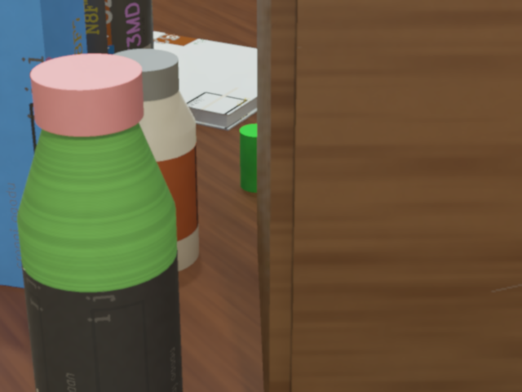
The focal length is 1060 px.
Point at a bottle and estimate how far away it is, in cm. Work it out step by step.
Position in the image: (98, 236)
Edges: (18, 228), (175, 221)
Span in the image = √((175 − 18)² + (228 − 221)²) = 157 px
True span ≈ 4.4 cm
Depth = focal length × true span ÷ span in the image = 1060 × 4.4 ÷ 157 = 29.7 cm
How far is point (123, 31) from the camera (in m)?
0.537
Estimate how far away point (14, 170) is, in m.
0.429
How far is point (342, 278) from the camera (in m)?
0.296
